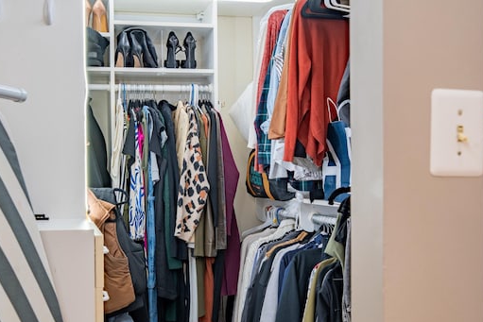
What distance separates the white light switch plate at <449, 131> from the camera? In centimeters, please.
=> approximately 111.6 centimeters
